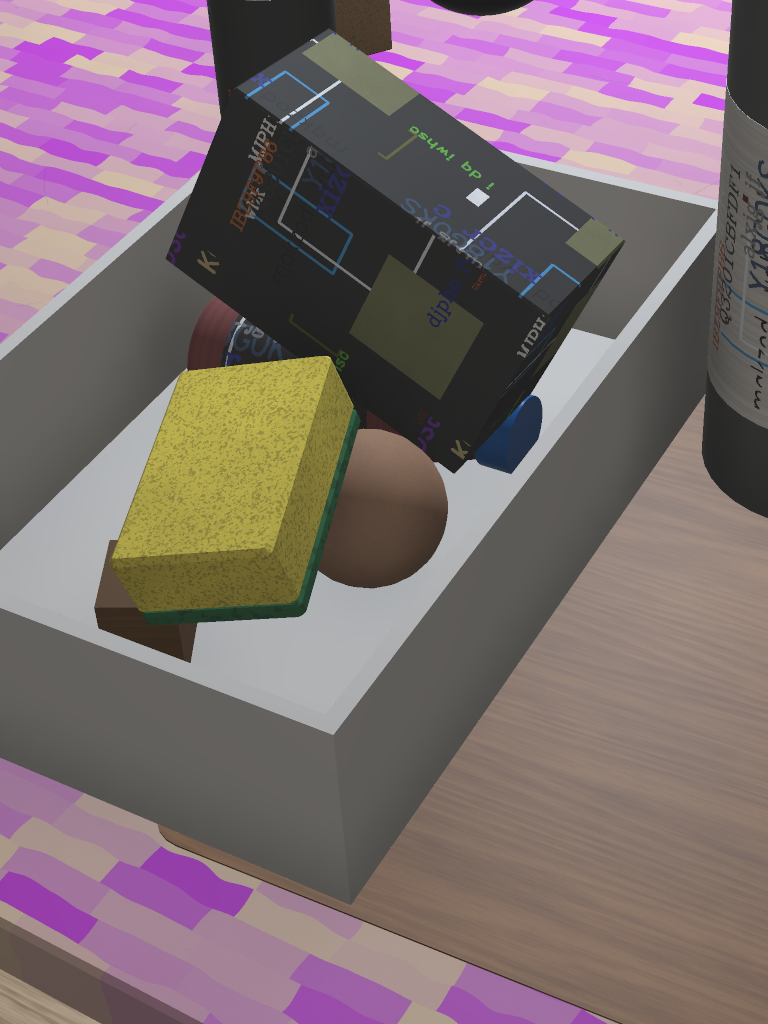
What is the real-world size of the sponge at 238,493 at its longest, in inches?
3.7 inches
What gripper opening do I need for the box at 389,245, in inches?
3.8 inches
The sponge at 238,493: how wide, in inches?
2.5 inches
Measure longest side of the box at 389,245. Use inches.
5.5 inches
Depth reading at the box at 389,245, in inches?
24.8 inches
